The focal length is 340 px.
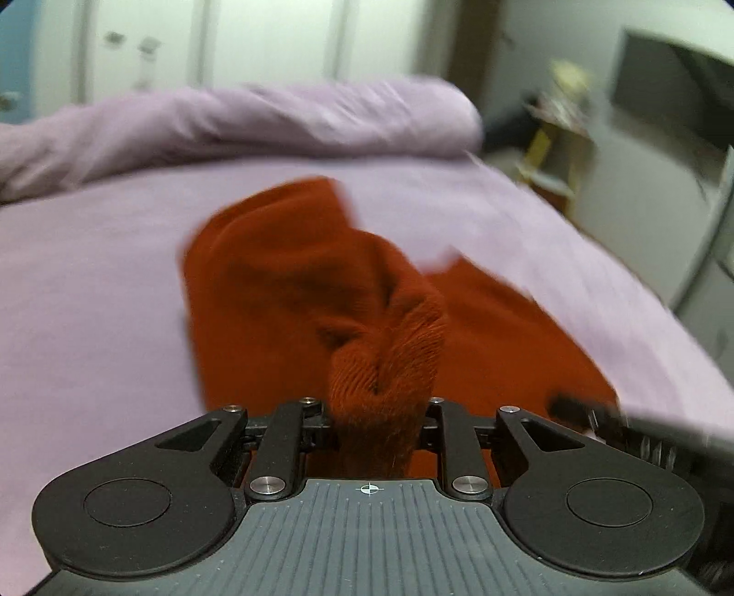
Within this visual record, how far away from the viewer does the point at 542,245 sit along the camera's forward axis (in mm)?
524

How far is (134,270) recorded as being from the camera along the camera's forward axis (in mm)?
344

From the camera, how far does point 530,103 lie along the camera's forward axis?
193.3cm

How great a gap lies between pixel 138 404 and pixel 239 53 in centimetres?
203.8

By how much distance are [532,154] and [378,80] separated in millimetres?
1393

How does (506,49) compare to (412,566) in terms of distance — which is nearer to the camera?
(412,566)

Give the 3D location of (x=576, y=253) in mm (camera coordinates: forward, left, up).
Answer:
(525, -366, 86)

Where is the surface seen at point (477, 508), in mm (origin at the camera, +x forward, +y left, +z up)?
(54, -20, -39)

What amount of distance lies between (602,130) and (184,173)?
7.457ft

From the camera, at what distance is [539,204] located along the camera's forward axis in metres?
0.697

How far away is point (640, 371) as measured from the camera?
1.011 feet

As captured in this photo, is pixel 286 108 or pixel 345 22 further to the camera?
pixel 345 22

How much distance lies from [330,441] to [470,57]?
3838 millimetres

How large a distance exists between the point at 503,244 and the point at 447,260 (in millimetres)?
136

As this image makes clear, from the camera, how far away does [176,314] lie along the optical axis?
300 millimetres

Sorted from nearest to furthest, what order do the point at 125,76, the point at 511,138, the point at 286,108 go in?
the point at 286,108 < the point at 125,76 < the point at 511,138

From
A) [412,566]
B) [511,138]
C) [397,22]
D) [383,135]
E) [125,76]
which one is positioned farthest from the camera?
[511,138]

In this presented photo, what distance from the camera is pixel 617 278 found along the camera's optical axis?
486 mm

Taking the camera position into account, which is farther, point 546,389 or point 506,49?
point 506,49

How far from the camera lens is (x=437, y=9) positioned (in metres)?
2.750

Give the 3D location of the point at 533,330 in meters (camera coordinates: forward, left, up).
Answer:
(0.330, -0.171, -0.030)

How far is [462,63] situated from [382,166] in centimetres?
324.7

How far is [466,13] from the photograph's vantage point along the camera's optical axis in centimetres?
261.8
